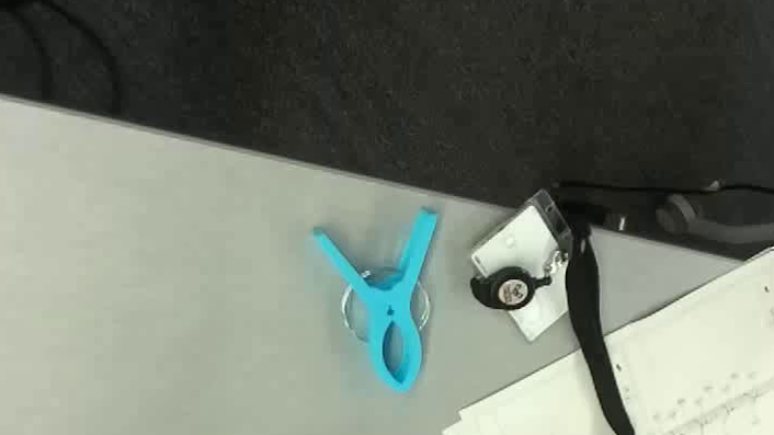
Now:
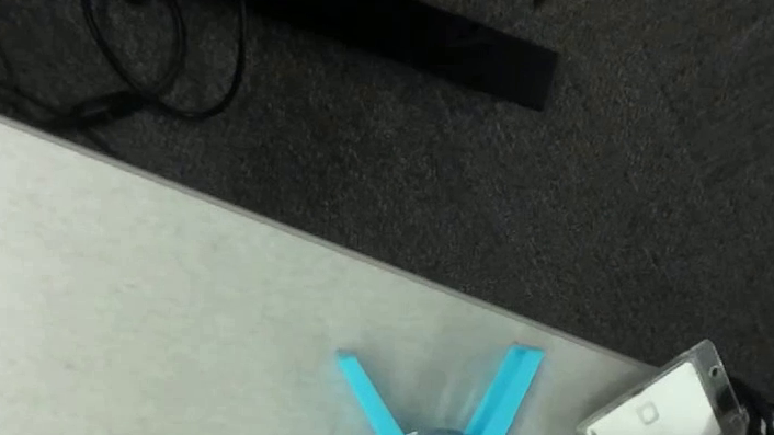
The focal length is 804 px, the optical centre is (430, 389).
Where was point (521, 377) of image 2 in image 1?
[426, 231]
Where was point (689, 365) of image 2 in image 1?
[532, 207]
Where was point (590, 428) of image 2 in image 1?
[474, 255]
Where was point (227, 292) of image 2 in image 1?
[239, 201]
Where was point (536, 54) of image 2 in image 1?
out of view
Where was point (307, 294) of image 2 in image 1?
[288, 195]
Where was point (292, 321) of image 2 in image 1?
[281, 213]
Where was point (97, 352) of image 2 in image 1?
[168, 249]
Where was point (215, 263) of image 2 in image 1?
[228, 184]
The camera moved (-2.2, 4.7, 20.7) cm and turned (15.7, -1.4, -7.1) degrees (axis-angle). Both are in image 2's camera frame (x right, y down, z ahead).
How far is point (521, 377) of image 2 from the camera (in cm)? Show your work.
In image 1: (426, 231)
Lens distortion: small
With the camera's turn undone = (426, 231) rotated by (-15.7, 1.4, 7.1) degrees = (451, 455)
Parallax in y = 455 - 377 = 78 px
Pixels from centre = 455 - 389 = 66 px
Depth = (focal length * move down - pixels from centre * move ahead) / parallax = (804 * 4.7 - 66 * 20.7) / 78 = (3778.8 - 1366.2) / 78 = 2412.6 / 78 = 30.9 cm
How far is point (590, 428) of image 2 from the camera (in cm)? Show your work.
In image 1: (474, 255)
Lens distortion: small
With the camera's turn undone = (474, 255) rotated by (-15.7, 1.4, 7.1) degrees = (496, 484)
Parallax in x = 496 - 590 = -94 px
Pixels from centre = 496 - 430 = 66 px
Depth = (focal length * move right - pixels from centre * move ahead) / parallax = (804 * (-2.2) - 66 * 20.7) / (-94) = (-1768.8 - 1366.2) / (-94) = -3135 / (-94) = 33.4 cm
